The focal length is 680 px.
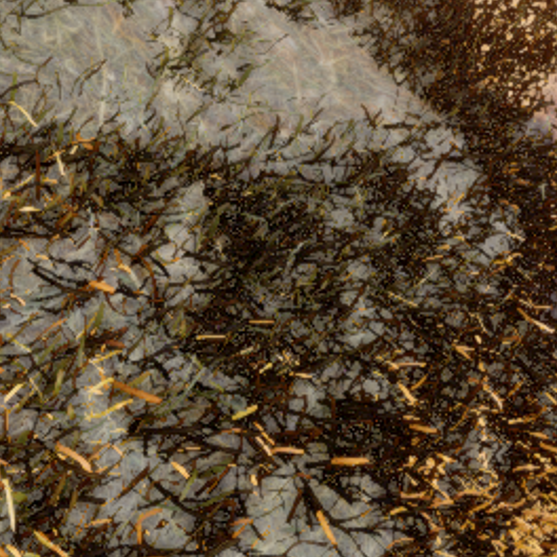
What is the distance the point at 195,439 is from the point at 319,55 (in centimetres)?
387

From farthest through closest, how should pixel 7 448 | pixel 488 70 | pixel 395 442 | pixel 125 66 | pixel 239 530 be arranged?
pixel 488 70 → pixel 395 442 → pixel 125 66 → pixel 239 530 → pixel 7 448

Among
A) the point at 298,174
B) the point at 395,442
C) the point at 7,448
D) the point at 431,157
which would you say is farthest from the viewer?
the point at 431,157

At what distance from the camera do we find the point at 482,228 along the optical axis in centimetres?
630

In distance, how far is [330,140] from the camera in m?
5.84

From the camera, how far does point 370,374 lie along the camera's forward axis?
537cm

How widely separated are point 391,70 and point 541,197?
6.51 ft

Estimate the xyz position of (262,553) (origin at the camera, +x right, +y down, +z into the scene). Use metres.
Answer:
(-0.08, 1.49, 4.29)

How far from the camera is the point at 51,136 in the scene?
4222 mm

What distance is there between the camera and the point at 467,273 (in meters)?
6.14

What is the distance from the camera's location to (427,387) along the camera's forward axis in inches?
231

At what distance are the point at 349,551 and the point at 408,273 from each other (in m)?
2.09

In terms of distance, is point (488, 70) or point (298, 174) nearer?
point (298, 174)

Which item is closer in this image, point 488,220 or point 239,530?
point 239,530

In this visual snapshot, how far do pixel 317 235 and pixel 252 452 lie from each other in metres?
1.71

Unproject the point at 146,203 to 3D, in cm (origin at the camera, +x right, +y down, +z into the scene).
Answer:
(-87, -53, 451)

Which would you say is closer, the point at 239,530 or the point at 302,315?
the point at 239,530

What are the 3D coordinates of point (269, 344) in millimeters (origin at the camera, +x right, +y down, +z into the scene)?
(-51, 359, 4346)

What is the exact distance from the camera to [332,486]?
4.55 metres

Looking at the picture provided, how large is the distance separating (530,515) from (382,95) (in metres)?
3.89

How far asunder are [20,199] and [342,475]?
104 inches

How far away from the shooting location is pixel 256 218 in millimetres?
4666

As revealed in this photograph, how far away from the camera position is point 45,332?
12.1 feet
